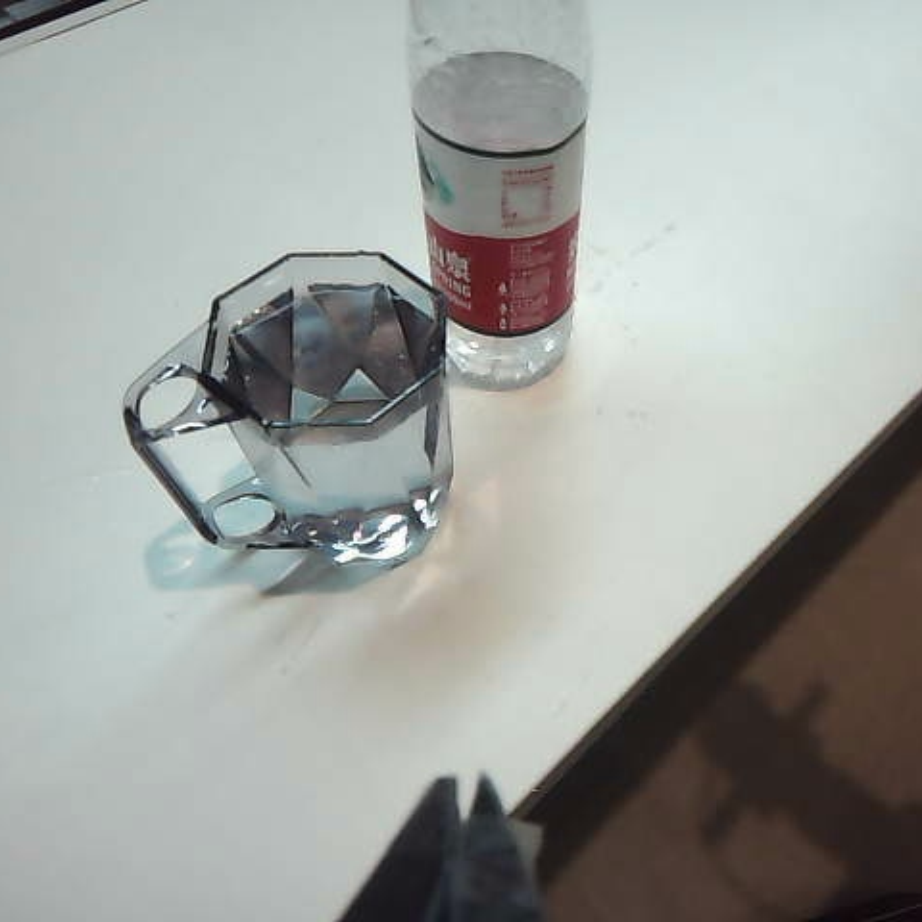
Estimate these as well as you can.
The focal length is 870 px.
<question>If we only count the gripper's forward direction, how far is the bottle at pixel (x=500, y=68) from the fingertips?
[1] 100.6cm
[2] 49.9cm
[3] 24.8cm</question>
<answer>3</answer>
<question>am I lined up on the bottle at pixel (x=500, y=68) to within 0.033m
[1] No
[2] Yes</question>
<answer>1</answer>
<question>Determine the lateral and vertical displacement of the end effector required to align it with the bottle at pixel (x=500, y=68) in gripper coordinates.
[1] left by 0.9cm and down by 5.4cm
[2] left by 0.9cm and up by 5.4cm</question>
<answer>2</answer>
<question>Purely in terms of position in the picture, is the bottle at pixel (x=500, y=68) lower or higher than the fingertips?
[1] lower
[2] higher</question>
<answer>2</answer>
